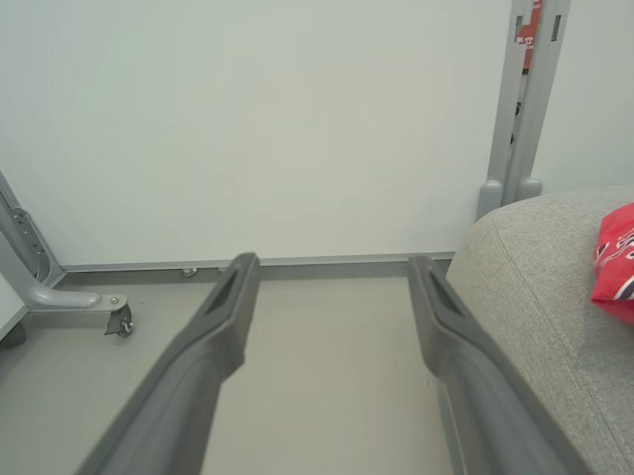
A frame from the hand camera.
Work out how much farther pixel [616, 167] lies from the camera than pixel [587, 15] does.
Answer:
12.3 centimeters
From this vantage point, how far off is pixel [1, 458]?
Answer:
59.3 centimeters
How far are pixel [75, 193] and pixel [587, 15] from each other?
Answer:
96.2 centimeters
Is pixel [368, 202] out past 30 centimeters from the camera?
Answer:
yes
